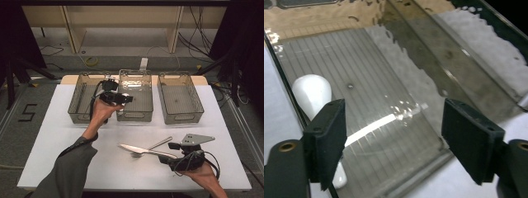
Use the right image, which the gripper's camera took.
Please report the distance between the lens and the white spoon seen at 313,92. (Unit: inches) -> It's about 7.5 in away.
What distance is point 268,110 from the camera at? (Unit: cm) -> It's about 18.2 cm away.
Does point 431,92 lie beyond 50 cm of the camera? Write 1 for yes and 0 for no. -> 0
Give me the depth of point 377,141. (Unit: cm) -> Around 20.9 cm.
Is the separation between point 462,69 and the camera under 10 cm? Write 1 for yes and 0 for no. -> 0
